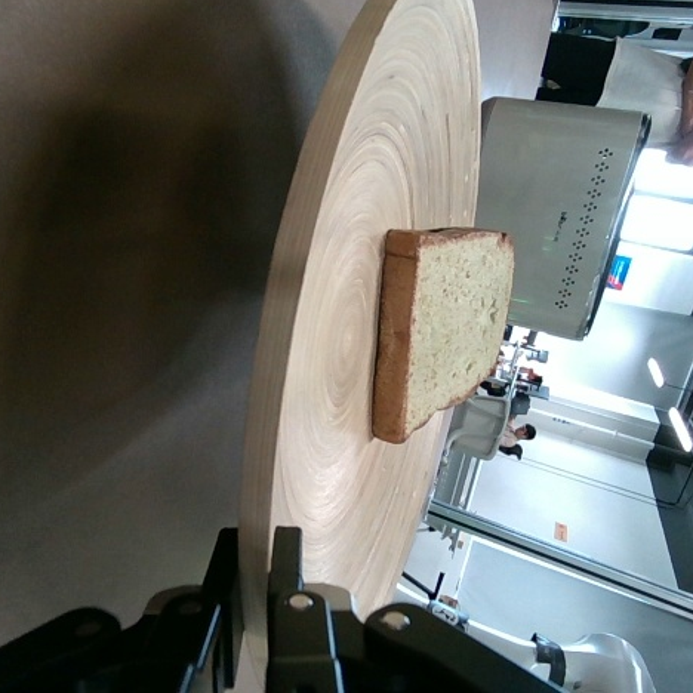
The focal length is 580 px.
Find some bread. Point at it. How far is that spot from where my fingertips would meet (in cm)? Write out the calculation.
Where the fingertips would meet: pixel (260, 561), depth: about 16.4 cm
Bread: pixel (440, 330), depth: about 25.9 cm
Ahead = object depth - fingertip depth = 25.9 - 16.4 = 9.5 cm
Right of the fingertips: about 7.5 cm
Down from the fingertips: about -6.8 cm
Total distance = sqrt(ahead^2 + right^2 + down^2) = sqrt(9.5^2 + 7.5^2 + (-6.8)^2) = 13.9 cm
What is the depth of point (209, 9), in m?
0.190
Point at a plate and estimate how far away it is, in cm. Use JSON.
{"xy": [322, 367], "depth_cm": 20.0}
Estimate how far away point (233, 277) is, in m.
0.251
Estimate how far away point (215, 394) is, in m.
0.265
